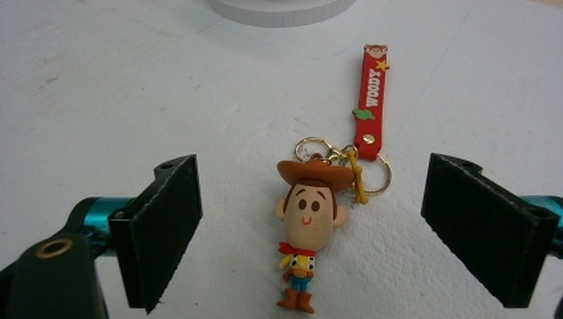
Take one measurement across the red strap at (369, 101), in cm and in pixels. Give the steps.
Real span ~ 1.6 cm
Endpoints: (358, 101), (382, 103)
Span in the image = sqrt((382 - 358)**2 + (103 - 101)**2) = 24 px
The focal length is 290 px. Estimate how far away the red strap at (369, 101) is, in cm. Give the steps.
Distance from the camera = focal length * real span / span in the image = 290 * 1.6 / 24 = 19.3 cm
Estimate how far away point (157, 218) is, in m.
0.073
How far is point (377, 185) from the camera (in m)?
0.167
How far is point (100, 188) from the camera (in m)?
0.174
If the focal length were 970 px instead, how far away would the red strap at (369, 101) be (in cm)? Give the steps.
Distance from the camera = focal length * real span / span in the image = 970 * 1.6 / 24 = 64.7 cm
